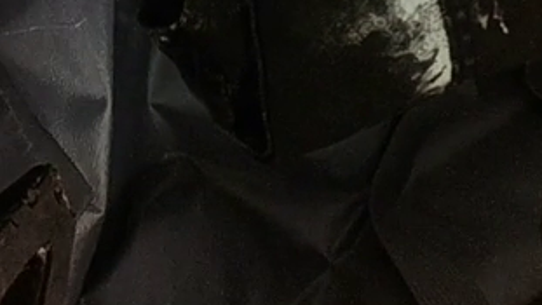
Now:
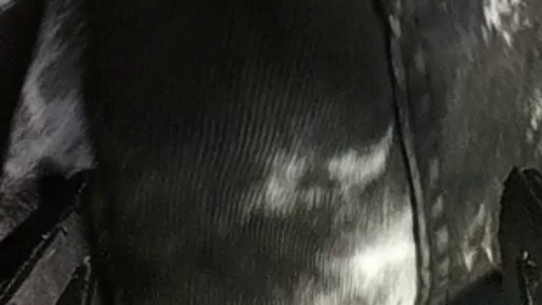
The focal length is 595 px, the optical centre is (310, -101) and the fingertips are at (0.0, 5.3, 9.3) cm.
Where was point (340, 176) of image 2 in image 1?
out of view
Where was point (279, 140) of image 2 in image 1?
out of view
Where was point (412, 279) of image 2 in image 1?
[441, 27]
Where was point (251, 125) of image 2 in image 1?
out of view
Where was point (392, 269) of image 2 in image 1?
[424, 12]
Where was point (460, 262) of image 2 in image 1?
[476, 21]
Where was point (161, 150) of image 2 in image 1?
out of view
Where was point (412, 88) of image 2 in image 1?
out of view
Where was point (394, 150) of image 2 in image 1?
out of view
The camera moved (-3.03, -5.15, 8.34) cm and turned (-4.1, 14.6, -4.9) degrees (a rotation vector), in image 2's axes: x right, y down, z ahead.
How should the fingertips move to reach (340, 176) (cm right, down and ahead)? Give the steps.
Match in image 1: out of view, so can't triangulate
Depth ≈ 8.7 cm
Right of the camera ≈ 0.5 cm
Down from the camera ≈ 4.4 cm
Offset = (right, down, depth) - fingertips = (0.5, 4.4, 8.7) - (0.0, 5.3, 9.3) = (0.5, -0.9, -0.6) cm
If I closed now, would that point be between the fingertips? maybe
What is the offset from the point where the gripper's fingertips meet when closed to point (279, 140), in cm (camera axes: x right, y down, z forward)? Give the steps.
Match in image 1: out of view, so can't triangulate
Depth ≈ 7.9 cm
Right of the camera ≈ -0.4 cm
Down from the camera ≈ 3.4 cm
Offset = (right, down, depth) - fingertips = (-0.4, 3.4, 7.9) - (0.0, 5.3, 9.3) = (-0.4, -1.9, -1.4) cm
If I closed now, would that point be between the fingertips? no
